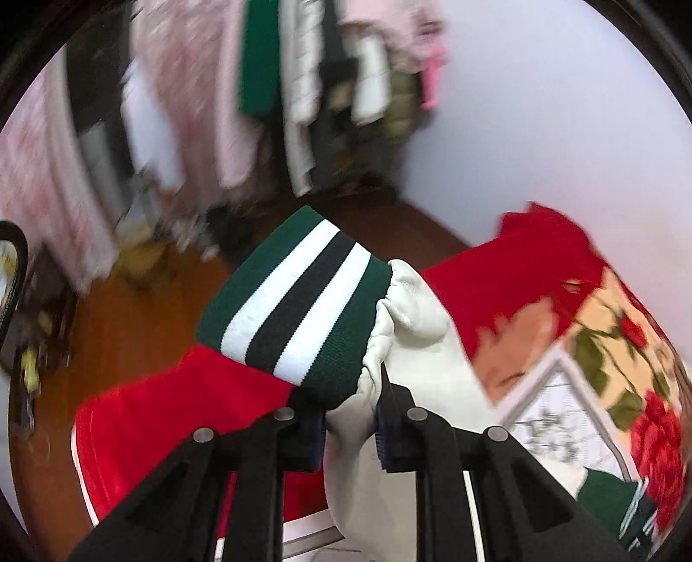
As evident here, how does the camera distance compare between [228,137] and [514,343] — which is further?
[228,137]

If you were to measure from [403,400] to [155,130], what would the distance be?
1194 millimetres

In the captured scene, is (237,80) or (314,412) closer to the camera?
(314,412)

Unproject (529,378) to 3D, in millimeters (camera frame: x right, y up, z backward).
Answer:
(254, -125, -301)

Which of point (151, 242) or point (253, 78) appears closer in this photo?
point (253, 78)

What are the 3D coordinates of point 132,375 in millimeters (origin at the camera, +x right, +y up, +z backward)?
(-737, -288, -637)

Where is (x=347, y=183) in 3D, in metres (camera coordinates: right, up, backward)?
(-0.014, 0.627, -1.479)

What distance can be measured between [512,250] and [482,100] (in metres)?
0.844

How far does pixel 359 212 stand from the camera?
4.492 feet

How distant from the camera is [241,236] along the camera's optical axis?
1.063 metres

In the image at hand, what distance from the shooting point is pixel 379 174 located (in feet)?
5.023

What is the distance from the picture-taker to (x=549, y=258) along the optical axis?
19.73 inches

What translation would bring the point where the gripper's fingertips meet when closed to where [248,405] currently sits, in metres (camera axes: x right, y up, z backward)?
(-0.103, -0.081, -0.107)

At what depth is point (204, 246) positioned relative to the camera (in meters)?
1.105

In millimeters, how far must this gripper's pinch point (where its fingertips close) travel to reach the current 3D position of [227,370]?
194

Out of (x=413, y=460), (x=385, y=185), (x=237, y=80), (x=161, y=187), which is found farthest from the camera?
(x=385, y=185)

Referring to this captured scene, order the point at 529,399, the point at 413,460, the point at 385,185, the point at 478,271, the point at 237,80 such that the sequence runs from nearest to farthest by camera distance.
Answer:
the point at 413,460 < the point at 529,399 < the point at 478,271 < the point at 237,80 < the point at 385,185

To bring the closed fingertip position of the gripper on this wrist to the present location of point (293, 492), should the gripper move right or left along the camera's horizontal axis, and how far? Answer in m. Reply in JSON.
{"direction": "left", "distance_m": 0.052}

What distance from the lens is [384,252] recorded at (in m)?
1.157

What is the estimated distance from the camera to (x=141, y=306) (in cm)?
83.5

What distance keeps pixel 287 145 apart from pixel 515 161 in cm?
91.4

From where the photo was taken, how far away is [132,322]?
0.779 metres

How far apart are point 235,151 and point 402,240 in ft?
2.720

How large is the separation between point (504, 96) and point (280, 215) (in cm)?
120.6

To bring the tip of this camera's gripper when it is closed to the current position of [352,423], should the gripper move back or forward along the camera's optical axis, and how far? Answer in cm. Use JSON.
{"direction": "back", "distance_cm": 4.4}

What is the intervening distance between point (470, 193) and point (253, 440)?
130.1cm

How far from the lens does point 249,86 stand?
63.2 cm
